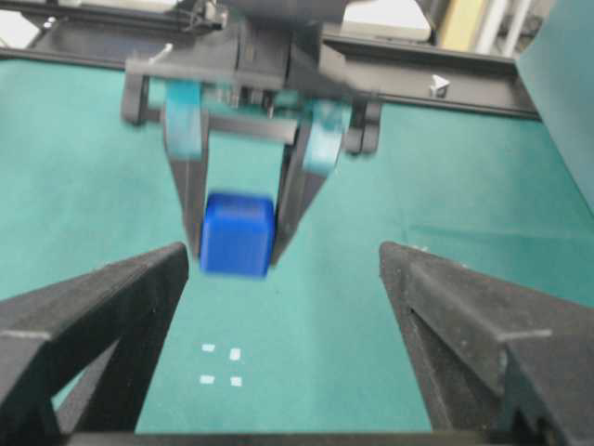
Depth-wise, which is further back, the blue block at pixel (238, 234) or the black frame rail at pixel (427, 80)?
[A] the blue block [B] the black frame rail
Answer: [B] the black frame rail
Can you measure the black frame rail at pixel (427, 80) to the blue block at pixel (238, 234)?
[A] 14.8 centimeters [B] 119.0 centimeters [C] 59.4 centimeters [D] 29.7 centimeters
Answer: [C] 59.4 centimeters
How much distance separates the camera from the designated position at pixel (220, 363)?
[A] 43.6 centimeters [B] 77.2 centimeters
Answer: [A] 43.6 centimeters
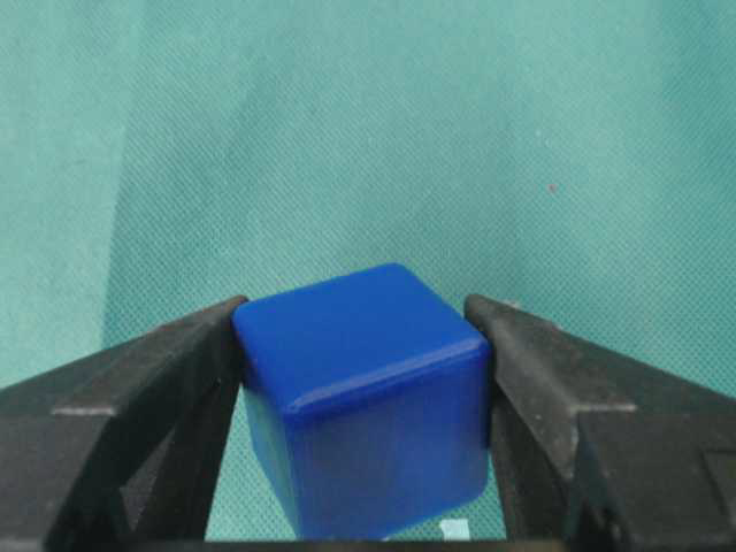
Depth-wise, which is further back, the spot at pixel (541, 354) or the spot at pixel (720, 351)?
[A] the spot at pixel (720, 351) [B] the spot at pixel (541, 354)
Answer: [A] the spot at pixel (720, 351)
Can you measure the spot at pixel (395, 66) to the blue block at pixel (366, 397)?
[A] 14.5 centimeters [B] 25.3 centimeters
Answer: [A] 14.5 centimeters
How much distance separates the camera from the blue block at pixel (366, 397)?
[A] 20.5 centimeters [B] 11.6 centimeters
Answer: [B] 11.6 centimeters
